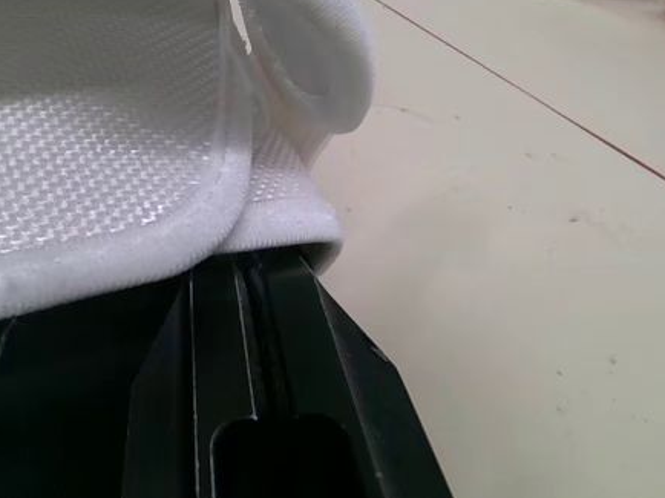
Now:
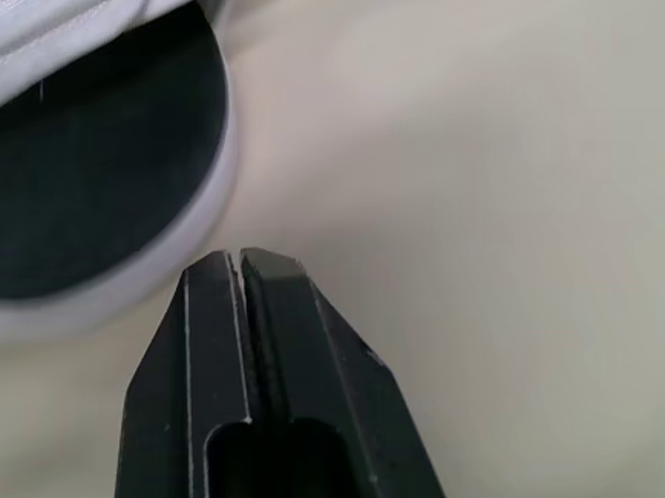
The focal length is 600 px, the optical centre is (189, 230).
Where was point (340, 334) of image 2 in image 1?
on the gripper
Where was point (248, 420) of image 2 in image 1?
on the gripper
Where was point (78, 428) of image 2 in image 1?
out of view
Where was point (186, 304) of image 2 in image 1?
on the gripper
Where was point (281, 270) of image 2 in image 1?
on the gripper
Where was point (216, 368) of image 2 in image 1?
on the gripper
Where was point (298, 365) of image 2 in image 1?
on the gripper
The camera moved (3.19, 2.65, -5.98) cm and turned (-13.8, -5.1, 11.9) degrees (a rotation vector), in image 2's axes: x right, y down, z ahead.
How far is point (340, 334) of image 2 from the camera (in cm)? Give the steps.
Match in image 1: it moves with the camera, so can't triangulate
Depth ≈ 7.1 cm
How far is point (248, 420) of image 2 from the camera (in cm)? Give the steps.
Match in image 1: it moves with the camera, so can't triangulate
Depth ≈ 6.0 cm
